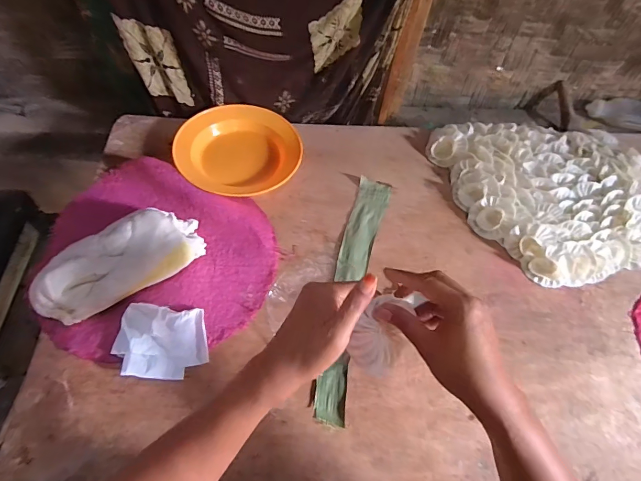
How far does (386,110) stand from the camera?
0.88 metres

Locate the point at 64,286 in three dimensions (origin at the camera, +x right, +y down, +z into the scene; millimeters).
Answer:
(-319, 58, 485)

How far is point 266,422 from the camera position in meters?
0.50

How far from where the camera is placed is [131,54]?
65.6 centimetres

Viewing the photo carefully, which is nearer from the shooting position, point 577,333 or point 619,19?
point 577,333

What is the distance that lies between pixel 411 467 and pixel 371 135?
57.8 cm

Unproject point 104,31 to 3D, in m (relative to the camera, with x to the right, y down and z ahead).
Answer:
(-0.389, -0.377, 0.702)

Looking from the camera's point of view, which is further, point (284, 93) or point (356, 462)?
point (284, 93)

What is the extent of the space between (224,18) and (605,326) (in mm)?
779

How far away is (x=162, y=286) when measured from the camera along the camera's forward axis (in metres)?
0.56

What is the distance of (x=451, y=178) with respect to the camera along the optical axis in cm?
73.6

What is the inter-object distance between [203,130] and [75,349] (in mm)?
408

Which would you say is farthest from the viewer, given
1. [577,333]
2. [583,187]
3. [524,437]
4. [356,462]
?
[583,187]

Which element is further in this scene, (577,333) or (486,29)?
(486,29)

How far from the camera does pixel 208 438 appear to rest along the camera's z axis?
1.087 feet

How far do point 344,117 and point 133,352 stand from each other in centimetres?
57.4

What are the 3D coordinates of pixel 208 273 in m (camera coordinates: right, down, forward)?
(-0.172, 0.050, 0.596)

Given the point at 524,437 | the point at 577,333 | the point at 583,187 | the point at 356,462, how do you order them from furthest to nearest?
the point at 583,187
the point at 577,333
the point at 356,462
the point at 524,437

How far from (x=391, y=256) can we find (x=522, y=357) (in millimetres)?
241

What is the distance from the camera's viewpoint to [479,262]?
0.66 meters

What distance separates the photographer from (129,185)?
2.185 ft

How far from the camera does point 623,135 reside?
0.90m

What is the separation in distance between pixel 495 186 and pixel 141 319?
0.61 m
